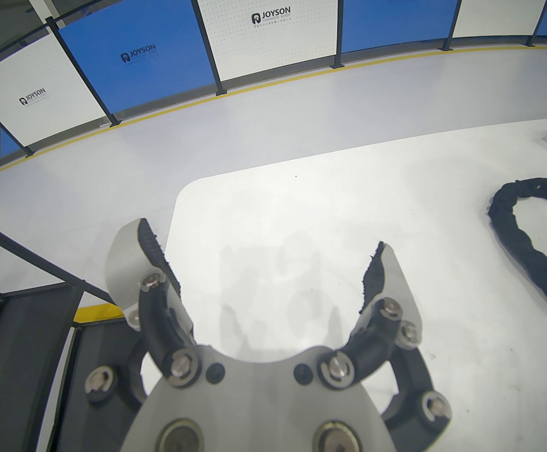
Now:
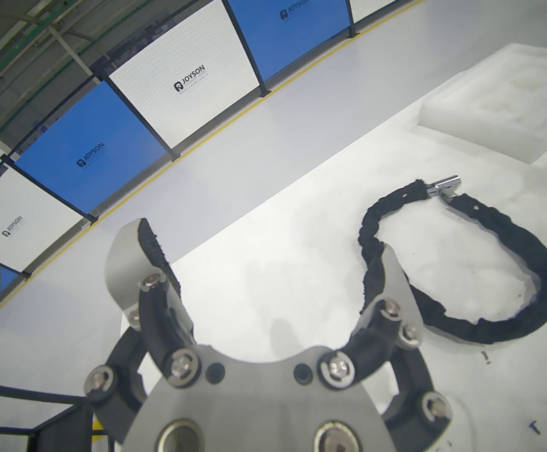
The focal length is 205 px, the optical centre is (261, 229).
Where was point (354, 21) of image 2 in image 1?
[453, 36]
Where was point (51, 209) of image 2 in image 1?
[76, 94]
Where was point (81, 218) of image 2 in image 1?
[103, 116]
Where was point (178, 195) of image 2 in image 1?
[212, 131]
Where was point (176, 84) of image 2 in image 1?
[254, 15]
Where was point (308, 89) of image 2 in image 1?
[383, 80]
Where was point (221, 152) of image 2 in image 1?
[271, 105]
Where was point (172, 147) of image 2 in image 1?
[221, 80]
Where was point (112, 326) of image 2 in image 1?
[107, 230]
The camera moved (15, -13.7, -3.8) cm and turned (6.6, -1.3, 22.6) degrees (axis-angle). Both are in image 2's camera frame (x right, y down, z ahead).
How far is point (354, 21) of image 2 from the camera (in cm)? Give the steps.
Match in image 1: (453, 36)
Lens distortion: too large to triangulate
Depth by eye ≈ 255.0 cm
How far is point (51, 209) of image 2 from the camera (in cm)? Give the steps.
Match in image 1: (76, 94)
Lens distortion: too large to triangulate
Depth by eye ≈ 263.6 cm
